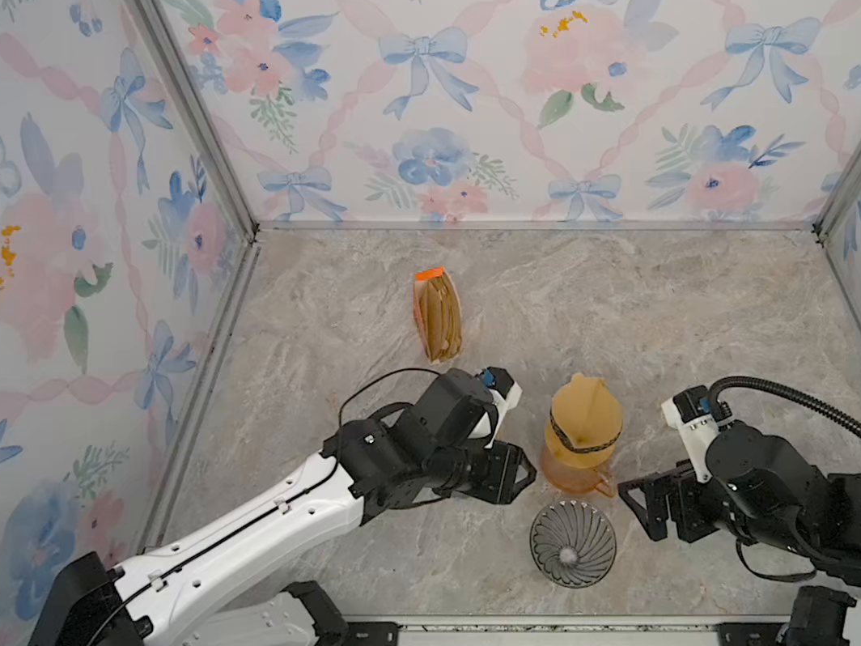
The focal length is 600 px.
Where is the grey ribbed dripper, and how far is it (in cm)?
(572, 544), 82.5 cm
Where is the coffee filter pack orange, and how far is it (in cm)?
(435, 302), 101.6 cm
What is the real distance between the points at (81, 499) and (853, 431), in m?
0.89
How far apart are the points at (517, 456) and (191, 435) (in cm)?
59.1
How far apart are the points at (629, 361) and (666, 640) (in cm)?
42.5
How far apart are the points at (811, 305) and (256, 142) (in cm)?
108.1
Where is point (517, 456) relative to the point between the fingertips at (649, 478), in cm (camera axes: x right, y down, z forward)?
-15.6, -3.2, -2.2
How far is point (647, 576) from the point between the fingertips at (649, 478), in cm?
20.1
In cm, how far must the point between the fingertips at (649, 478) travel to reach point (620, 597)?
21.0
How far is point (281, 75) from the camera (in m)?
1.02
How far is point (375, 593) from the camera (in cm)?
80.4
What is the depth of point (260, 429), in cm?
96.0
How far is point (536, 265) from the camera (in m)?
1.18
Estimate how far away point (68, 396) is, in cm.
74.9
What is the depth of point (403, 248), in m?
1.21
